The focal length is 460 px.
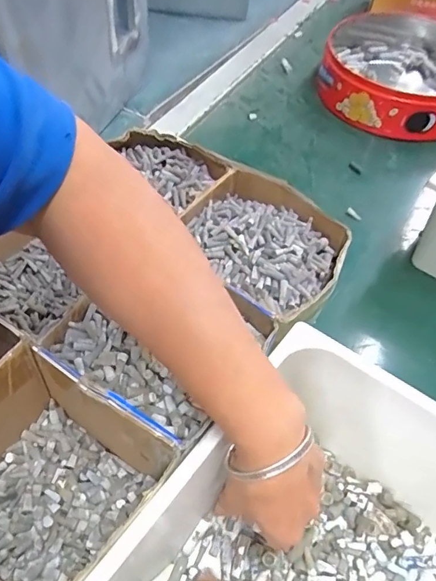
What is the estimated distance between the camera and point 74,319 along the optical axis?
1.088 feet

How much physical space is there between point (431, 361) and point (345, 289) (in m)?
0.12

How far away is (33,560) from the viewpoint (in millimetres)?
288

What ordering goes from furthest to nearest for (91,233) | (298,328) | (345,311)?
(345,311)
(298,328)
(91,233)

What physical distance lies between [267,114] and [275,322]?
48.3cm

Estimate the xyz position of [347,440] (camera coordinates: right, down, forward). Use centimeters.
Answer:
(10.1, 12.3, 36.4)

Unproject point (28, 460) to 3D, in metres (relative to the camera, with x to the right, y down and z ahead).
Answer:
(-0.154, 0.139, 0.341)

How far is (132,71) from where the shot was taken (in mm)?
709

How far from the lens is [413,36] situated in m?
0.84

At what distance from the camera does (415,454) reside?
0.34 metres

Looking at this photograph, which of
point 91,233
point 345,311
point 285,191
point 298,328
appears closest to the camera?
point 91,233

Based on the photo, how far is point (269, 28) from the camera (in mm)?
843

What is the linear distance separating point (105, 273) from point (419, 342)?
375 millimetres

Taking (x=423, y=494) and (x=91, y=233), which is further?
(x=423, y=494)

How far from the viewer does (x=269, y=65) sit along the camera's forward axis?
79.3 cm

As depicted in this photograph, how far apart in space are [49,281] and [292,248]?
0.23 meters

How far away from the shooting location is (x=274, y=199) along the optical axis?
441 millimetres

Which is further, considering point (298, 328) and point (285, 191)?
point (285, 191)

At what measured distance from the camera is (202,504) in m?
0.34

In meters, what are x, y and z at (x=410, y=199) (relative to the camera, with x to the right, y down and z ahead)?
(0.229, -0.102, 0.606)

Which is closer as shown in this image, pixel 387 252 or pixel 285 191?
pixel 285 191

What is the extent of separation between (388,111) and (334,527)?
1.821 ft

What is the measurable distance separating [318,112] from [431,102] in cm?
14.8
